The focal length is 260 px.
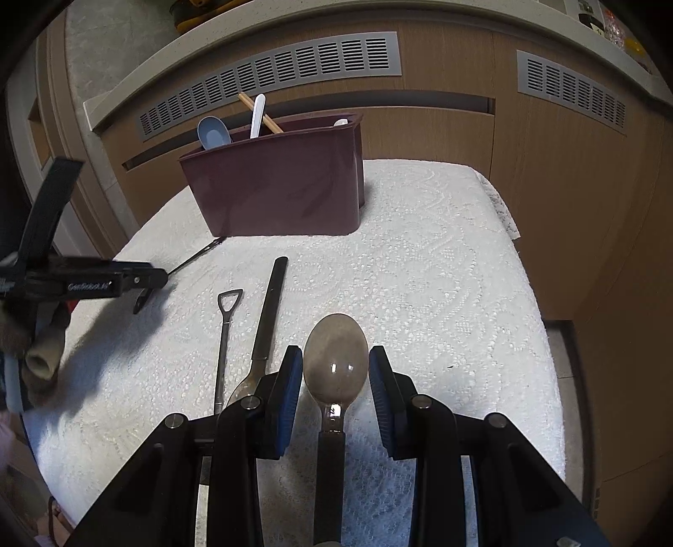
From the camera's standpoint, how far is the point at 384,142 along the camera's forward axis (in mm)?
380

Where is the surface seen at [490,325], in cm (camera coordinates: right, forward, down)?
(10.6, 15.2, 2.8)

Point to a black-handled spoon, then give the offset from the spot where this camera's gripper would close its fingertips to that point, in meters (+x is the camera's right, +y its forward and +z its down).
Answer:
(335, 358), offset (-0.001, -0.013, -0.003)

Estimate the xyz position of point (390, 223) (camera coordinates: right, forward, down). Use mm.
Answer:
(56, 251, -62)

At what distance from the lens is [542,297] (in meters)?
0.517

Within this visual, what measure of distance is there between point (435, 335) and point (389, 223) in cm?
13.3

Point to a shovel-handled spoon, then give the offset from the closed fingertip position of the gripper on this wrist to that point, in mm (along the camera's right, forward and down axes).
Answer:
(222, 336), offset (-84, 48, 2)

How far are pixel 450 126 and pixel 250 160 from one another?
0.323 meters

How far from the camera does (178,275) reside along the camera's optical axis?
0.788 ft

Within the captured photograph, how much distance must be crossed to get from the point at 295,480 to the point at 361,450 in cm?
3.8

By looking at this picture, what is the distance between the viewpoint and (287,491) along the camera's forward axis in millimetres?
99

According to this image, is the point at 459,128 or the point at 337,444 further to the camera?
the point at 459,128

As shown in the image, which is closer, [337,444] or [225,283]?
[337,444]

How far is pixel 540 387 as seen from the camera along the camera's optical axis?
113mm

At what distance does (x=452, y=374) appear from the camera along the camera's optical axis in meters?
0.135

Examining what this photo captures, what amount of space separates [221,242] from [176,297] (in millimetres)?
85

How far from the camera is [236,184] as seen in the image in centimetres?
22.5

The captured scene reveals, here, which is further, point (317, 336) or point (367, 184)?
point (367, 184)

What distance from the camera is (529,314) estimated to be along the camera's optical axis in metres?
0.151

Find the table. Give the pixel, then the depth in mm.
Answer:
[442,261], 203 mm
